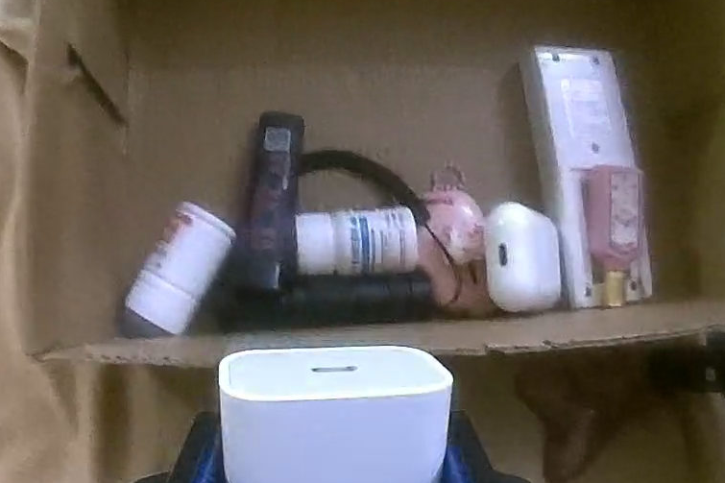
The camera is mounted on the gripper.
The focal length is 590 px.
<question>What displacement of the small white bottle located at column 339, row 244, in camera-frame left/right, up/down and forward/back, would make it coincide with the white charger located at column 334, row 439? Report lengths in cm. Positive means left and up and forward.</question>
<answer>+0.3, -3.8, -13.1</answer>
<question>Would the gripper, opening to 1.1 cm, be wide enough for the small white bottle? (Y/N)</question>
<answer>N</answer>
